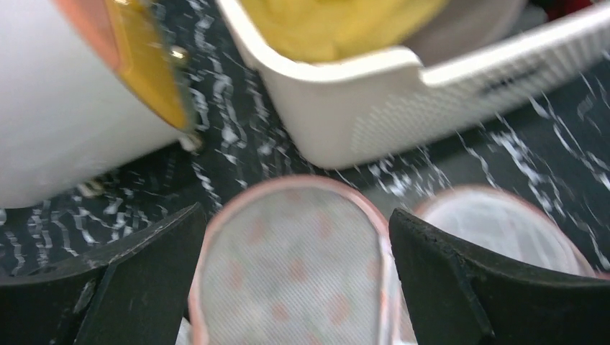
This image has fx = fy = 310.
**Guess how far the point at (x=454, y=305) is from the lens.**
0.08 meters

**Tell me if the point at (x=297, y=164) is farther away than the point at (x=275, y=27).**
yes

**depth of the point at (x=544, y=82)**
0.28 meters

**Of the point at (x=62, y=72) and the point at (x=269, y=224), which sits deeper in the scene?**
the point at (x=269, y=224)

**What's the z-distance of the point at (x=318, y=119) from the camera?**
0.22 meters

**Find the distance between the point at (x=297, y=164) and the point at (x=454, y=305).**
0.27 meters

